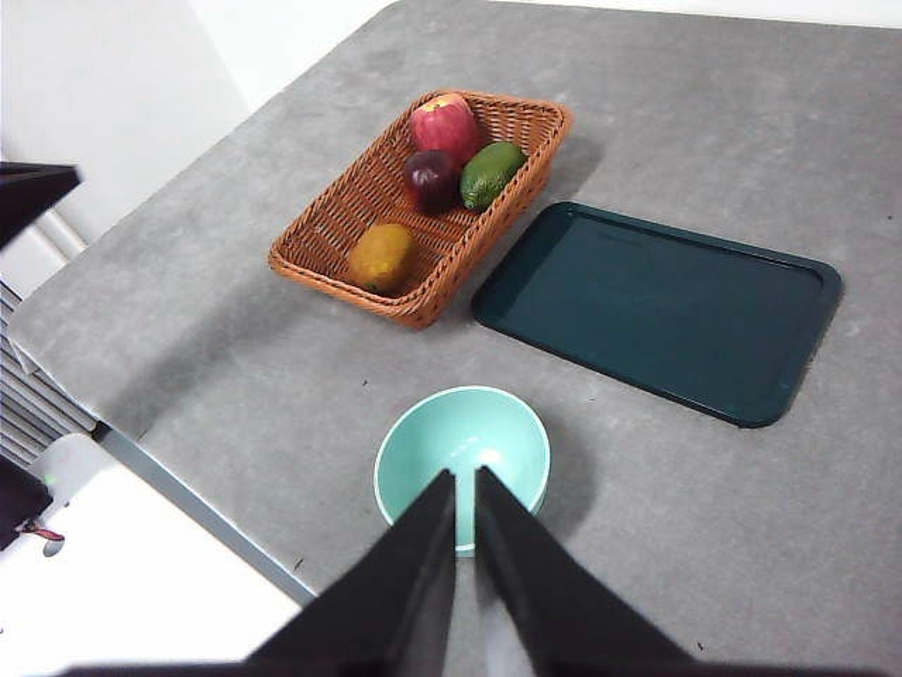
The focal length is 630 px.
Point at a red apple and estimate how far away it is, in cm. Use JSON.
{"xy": [444, 127], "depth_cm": 64.0}
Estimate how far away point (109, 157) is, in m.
1.319
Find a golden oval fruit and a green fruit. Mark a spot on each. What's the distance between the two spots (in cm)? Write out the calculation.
Golden oval fruit: pixel (382, 257), depth ≈ 57.2 cm
Green fruit: pixel (492, 172), depth ≈ 59.5 cm
Gap in the image plane ≈ 13.0 cm
Depth gap = 59.5 − 57.2 = 2.3 cm
Distance = √(gap in the image plane² + depth gap²) = √(13.0² + 2.3²) = 13.2 cm
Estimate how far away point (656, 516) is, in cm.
41.9
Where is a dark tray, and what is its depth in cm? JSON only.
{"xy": [661, 312], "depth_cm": 51.4}
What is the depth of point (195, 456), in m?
0.544
